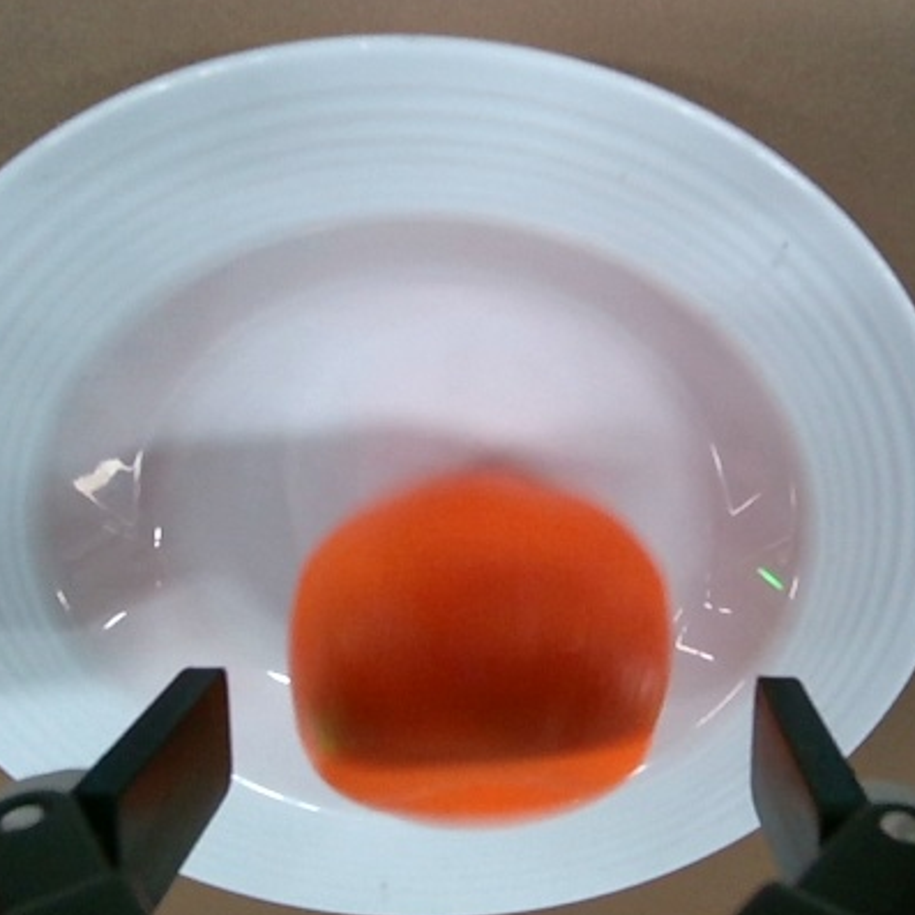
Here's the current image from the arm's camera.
Q: lateral offset of the orange seen at (x=482, y=644) from the end effector's fingertips. In metres, please. -> 0.002 left
Q: fingertip offset to the plate seen at (x=404, y=125) in gripper frame (metres)? -> 0.013 left, 0.106 up and 0.010 back
Looking at the wrist camera feed, what's the up/down separation between the orange seen at (x=482, y=644) and the gripper's pointing line (metres)? -> 0.014 up
